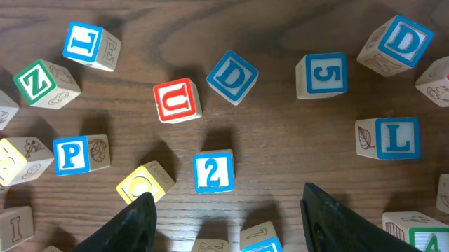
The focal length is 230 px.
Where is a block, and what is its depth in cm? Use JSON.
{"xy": [395, 47], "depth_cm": 16.6}
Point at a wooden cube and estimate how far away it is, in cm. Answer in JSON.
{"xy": [149, 179], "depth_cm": 17.7}
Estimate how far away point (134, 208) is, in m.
0.078
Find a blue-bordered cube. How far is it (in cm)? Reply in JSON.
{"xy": [212, 162], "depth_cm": 17.4}
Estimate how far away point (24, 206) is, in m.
0.212
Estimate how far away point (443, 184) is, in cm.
18.4
